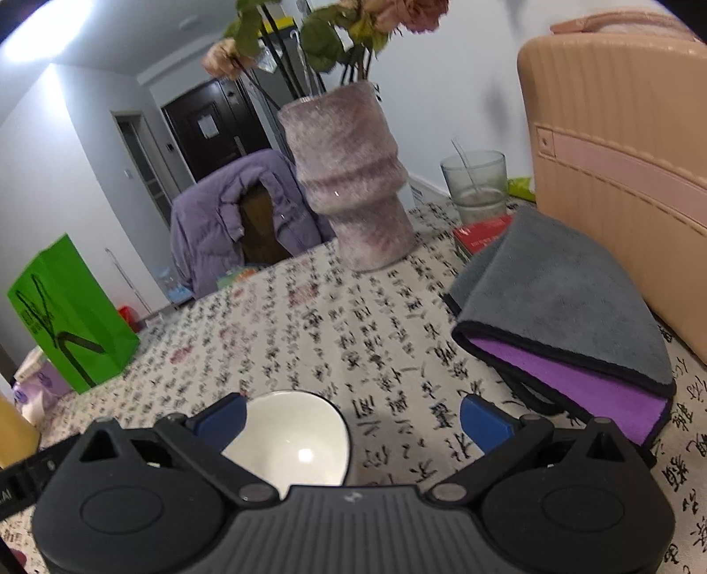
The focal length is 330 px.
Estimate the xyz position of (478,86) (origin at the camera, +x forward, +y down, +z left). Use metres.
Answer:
(0.524, -0.488, -0.260)

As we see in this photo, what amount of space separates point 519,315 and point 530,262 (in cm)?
5.5

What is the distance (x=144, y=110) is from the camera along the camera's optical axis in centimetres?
294.8

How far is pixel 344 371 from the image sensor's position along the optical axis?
1.028ft

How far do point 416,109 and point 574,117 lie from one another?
0.88 metres

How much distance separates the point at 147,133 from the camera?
301.8 cm

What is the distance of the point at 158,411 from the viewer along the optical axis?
14.43 inches

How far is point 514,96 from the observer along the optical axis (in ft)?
1.44

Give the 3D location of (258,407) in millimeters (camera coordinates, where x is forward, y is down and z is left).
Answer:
(233, 66, 71)

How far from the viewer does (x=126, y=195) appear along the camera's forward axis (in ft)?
7.70

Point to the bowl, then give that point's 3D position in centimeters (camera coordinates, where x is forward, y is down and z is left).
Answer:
[294,437], at (23.2, 8.9, 4.5)

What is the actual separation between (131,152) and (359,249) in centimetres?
371.3

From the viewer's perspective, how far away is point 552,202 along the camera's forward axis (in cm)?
29.5

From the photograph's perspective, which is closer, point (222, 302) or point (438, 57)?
point (222, 302)

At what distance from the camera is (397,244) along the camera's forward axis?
0.43 metres

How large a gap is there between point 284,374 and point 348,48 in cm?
36.2

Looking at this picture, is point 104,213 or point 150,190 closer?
point 104,213

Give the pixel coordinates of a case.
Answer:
[619, 146]

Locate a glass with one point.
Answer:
[475,186]

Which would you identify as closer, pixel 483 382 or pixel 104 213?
pixel 483 382
